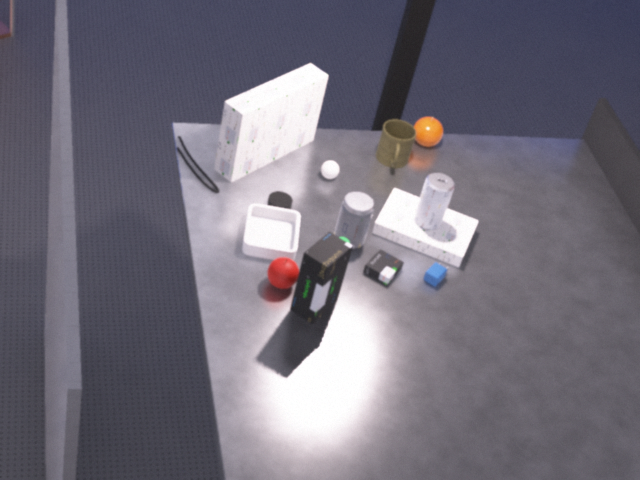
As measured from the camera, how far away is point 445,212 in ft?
8.11

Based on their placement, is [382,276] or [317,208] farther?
[317,208]

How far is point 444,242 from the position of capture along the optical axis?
8.089 ft

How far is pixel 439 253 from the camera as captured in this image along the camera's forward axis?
2.46 metres

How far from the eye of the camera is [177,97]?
159.76 inches

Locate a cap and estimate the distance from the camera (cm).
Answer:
(280, 200), 248.9 cm

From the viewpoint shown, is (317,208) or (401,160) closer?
(317,208)

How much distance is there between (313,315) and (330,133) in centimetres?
67.8

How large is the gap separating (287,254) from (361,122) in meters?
1.89

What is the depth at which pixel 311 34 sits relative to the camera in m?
4.58

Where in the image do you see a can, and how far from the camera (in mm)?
(434, 201), 2428 mm

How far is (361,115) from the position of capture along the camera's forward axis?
165.41 inches

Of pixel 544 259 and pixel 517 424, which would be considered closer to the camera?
pixel 517 424

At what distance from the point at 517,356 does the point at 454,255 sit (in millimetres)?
288

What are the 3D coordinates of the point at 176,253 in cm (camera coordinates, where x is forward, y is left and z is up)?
(343.4, 45.5, -4.3)

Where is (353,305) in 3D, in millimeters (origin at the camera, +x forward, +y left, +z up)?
(2304, -71, -139)

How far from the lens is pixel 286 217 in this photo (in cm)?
245.5

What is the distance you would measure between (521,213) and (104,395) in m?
1.23

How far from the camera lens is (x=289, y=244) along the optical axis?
240.4 cm
